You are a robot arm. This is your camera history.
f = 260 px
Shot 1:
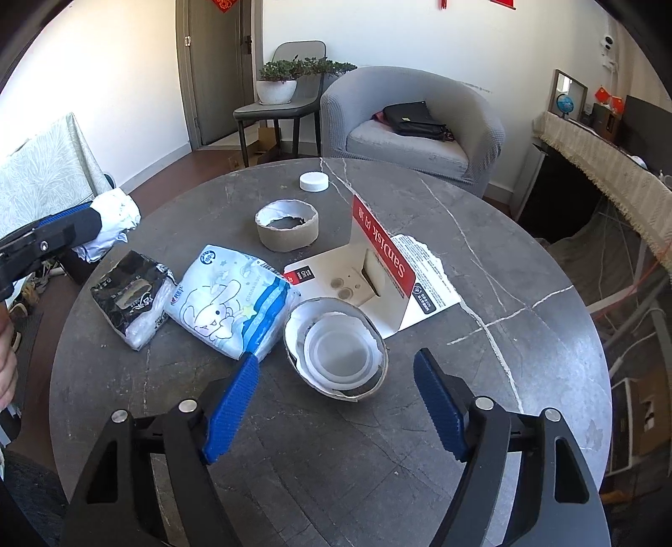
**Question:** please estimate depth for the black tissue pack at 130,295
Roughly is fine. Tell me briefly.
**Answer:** Maybe 13 centimeters.

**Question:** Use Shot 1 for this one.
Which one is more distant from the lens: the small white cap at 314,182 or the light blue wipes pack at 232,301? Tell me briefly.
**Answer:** It would be the small white cap.

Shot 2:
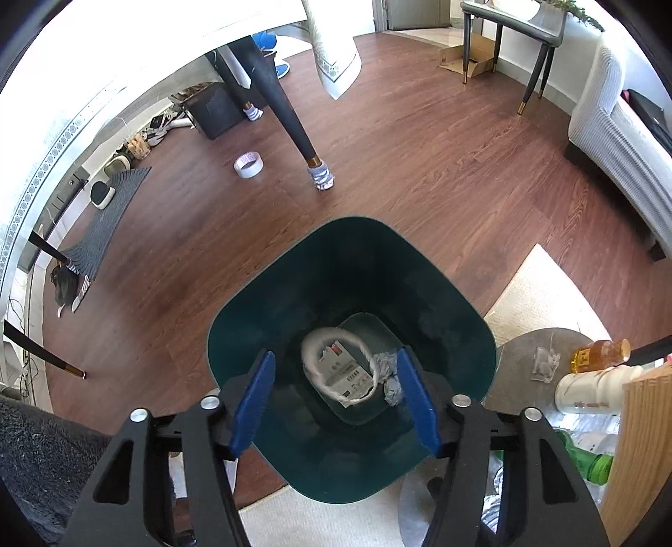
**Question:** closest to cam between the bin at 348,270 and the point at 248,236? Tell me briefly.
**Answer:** The bin at 348,270, it seems.

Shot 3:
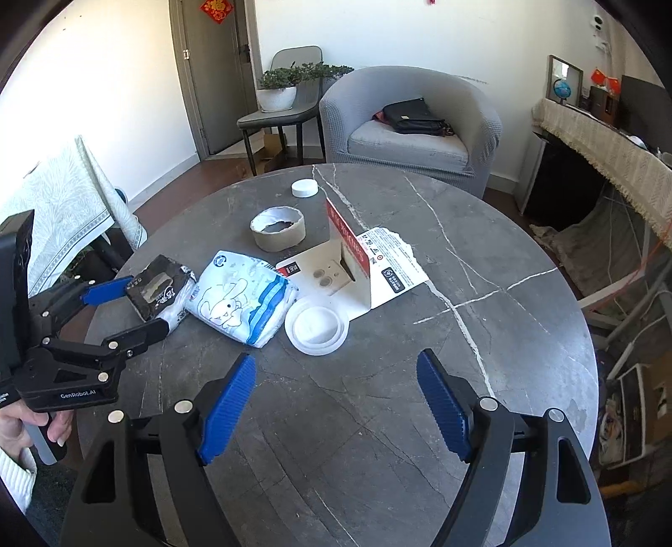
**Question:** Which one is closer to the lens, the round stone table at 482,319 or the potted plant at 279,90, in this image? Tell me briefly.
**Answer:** The round stone table is in front.

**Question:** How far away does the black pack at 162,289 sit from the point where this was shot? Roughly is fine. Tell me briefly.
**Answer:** 17 centimeters or so.

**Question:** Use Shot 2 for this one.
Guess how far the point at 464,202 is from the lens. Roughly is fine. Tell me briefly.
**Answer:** It's 56 centimeters away.

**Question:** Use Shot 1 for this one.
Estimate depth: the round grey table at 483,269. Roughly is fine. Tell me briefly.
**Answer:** Somewhere near 19 centimeters.

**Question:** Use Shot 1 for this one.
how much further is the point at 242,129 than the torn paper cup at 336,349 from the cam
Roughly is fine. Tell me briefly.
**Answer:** About 103 centimeters further away.

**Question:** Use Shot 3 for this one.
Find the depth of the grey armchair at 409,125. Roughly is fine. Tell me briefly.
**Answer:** 92 centimeters, roughly.

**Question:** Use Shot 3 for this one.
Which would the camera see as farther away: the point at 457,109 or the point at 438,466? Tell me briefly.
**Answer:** It's the point at 457,109.

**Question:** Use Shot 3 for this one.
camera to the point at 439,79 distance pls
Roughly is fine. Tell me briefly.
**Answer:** I'd estimate 92 centimeters.

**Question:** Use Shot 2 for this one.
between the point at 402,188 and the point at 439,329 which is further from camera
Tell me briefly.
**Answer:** The farther one is the point at 402,188.

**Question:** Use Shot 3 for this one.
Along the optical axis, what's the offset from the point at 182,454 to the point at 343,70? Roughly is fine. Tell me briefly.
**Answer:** By about 96 centimeters.

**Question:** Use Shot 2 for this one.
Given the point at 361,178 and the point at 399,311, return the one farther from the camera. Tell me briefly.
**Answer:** The point at 361,178.

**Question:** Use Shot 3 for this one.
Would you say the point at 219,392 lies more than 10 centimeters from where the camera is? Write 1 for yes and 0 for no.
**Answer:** 0

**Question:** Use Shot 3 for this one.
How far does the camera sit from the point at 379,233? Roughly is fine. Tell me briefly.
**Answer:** It's about 22 centimeters away.

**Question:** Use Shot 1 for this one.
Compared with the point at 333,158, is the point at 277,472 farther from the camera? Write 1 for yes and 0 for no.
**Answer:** 0

